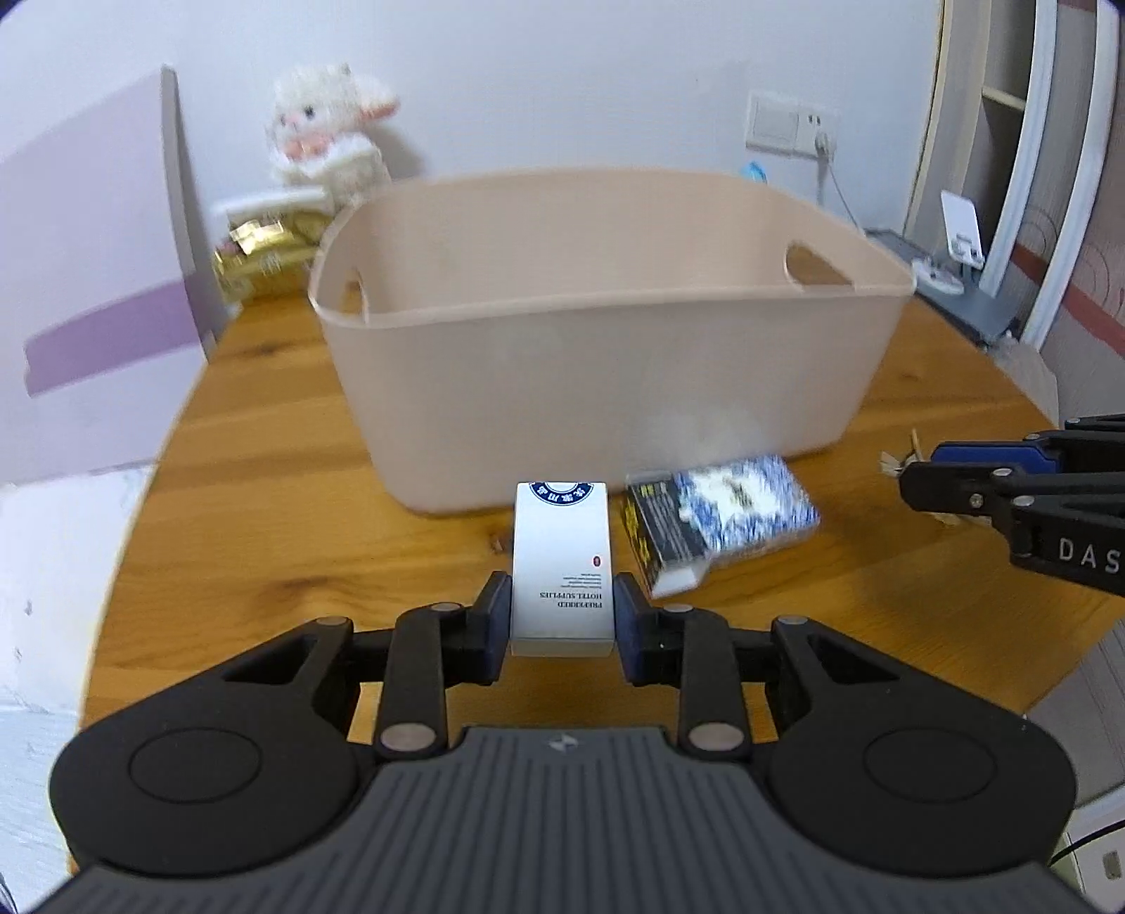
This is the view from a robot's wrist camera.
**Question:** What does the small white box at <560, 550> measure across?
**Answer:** About 0.029m

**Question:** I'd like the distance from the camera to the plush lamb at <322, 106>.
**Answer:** About 0.427m

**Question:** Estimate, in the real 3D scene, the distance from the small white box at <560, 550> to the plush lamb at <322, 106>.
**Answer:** About 0.552m

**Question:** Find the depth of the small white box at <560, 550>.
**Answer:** About 0.157m

